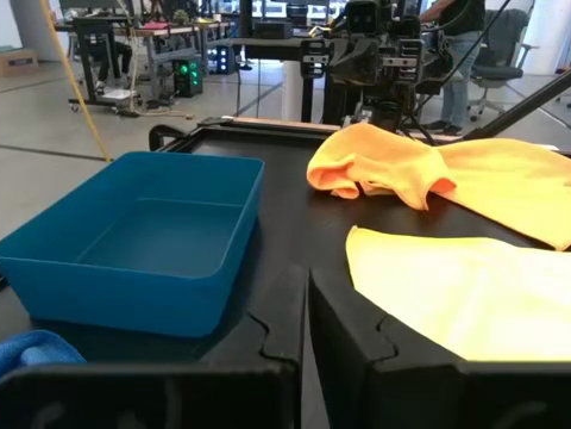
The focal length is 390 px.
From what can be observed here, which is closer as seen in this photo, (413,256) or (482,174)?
(413,256)

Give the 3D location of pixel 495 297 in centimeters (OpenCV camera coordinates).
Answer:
(20.1, 7.9, 37.4)

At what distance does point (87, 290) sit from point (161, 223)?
19.3cm

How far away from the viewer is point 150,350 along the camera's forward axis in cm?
30.3

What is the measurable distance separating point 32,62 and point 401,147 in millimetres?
6612

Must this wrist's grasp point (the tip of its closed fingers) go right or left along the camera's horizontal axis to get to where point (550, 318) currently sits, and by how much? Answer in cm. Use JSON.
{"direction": "right", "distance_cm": 23.0}

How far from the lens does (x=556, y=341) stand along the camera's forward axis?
325 mm

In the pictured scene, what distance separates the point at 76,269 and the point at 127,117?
4.140 meters

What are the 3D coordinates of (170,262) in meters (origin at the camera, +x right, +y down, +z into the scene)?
(-0.124, 0.052, 0.409)

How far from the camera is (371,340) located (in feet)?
0.213

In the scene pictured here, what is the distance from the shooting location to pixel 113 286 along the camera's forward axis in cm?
29.0

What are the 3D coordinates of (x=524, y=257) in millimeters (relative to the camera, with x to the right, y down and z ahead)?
(264, 48, 434)

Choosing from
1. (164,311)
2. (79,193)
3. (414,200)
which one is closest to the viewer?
(164,311)

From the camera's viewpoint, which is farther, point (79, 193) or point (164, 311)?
point (79, 193)

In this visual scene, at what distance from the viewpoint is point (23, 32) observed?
554.3 centimetres

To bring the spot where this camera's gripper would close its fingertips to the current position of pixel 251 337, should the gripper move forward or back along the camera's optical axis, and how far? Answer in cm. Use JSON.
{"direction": "back", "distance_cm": 4.5}

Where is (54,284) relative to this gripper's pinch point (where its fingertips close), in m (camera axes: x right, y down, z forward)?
(-0.188, 0.035, 0.184)

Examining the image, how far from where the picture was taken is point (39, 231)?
34.6 cm

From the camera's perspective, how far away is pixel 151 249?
430 mm

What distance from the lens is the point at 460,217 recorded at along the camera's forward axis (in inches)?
20.49

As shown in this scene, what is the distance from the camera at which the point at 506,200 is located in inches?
21.71

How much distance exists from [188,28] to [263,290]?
4576mm

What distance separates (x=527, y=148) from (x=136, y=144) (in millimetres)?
3127

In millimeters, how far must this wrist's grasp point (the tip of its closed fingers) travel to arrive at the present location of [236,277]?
287

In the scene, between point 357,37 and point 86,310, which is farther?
point 357,37

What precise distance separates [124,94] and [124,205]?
434.4 cm

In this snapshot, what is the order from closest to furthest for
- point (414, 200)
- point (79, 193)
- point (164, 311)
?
point (164, 311) → point (79, 193) → point (414, 200)
